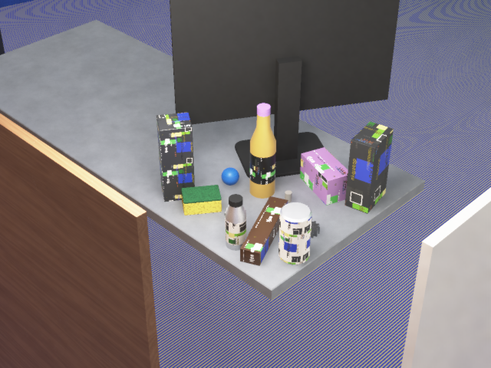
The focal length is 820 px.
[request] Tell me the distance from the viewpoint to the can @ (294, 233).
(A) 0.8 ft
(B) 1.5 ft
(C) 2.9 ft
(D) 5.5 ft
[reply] (D)
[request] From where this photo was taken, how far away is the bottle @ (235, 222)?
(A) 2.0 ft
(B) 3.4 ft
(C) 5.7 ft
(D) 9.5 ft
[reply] (C)
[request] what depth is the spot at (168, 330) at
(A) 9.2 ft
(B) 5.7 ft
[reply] (A)
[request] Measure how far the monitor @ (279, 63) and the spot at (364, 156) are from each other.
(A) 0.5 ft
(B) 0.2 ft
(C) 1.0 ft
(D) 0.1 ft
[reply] (C)
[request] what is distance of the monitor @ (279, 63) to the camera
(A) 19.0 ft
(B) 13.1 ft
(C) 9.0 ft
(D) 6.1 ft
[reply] (D)
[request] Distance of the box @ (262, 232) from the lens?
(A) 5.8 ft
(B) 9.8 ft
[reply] (A)
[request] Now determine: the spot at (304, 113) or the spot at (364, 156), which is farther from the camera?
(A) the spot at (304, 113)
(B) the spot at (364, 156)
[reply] (A)
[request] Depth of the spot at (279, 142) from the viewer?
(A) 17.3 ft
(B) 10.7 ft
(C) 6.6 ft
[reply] (C)
